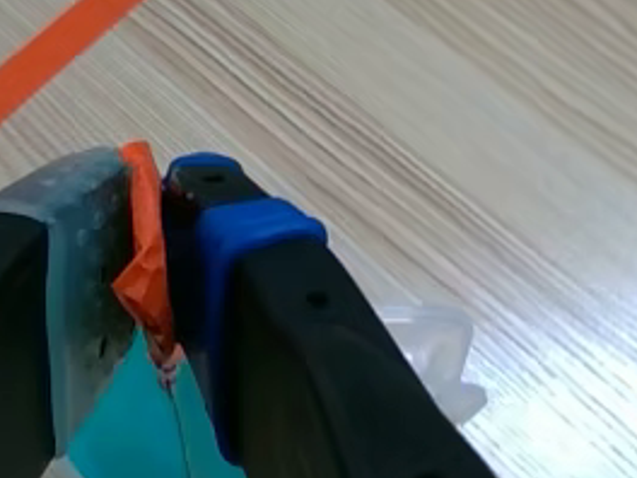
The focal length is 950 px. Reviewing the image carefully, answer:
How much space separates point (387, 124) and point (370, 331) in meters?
0.308

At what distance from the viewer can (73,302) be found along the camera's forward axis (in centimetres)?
10.9

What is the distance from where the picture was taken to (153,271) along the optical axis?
0.116 m

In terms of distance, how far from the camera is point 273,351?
8.9 centimetres

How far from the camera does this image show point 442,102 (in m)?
0.394

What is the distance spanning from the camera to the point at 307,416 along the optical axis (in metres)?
0.079

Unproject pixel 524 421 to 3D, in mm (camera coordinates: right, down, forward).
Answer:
(75, 66, 356)

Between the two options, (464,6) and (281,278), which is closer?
(281,278)

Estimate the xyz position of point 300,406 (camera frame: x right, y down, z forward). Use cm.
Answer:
(-0.2, 1.4, 8.0)

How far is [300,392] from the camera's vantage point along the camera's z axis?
0.080 meters

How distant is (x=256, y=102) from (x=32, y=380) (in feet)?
0.967

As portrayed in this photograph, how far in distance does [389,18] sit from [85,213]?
0.314m

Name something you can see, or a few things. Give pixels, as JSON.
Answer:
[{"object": "little orange tag", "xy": [145, 271]}]

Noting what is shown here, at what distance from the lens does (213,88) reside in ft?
1.268

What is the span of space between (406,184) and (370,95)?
4.1cm

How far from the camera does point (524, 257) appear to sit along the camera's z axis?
376 millimetres

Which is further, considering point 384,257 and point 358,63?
point 358,63
